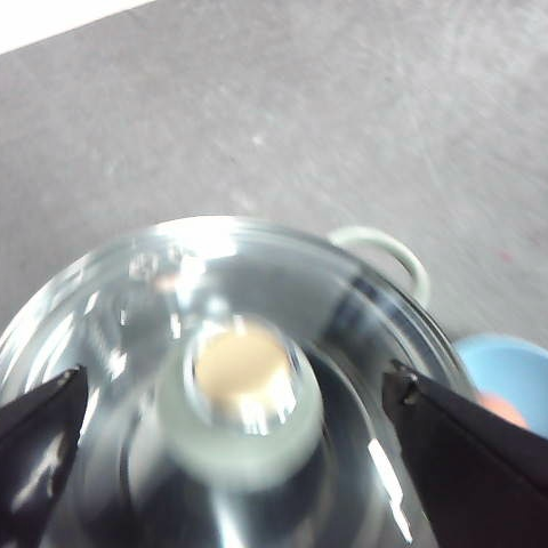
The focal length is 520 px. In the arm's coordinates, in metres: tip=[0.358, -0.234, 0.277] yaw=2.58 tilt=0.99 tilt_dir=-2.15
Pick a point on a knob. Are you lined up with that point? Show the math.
Knob: at (241, 394)
Going straight down, the gripper lands at: (232, 476)
Gap right in the image ≈ 0.002 m
Gap up in the image ≈ 0.023 m
Image right, in the arm's axes = (cos(yaw), sin(yaw)) = (cos(2.58), sin(2.58)) = (-0.846, 0.533)
Image up, in the arm's axes = (-sin(yaw), cos(yaw)) = (-0.533, -0.846)
Move = gap right × image right + gap up × image up = 0.002 × (-0.846, 0.533) + 0.023 × (-0.533, -0.846) = (-0.014, -0.018) m
New position = tip + move = (0.358, -0.234) + (-0.014, -0.018) = (0.344, -0.252) m
Distance to move = √((-0.014)² + (-0.018)²) = 0.023 m
Lined up (within 0.02 m)? 0.023 ≥ 0.02, so no
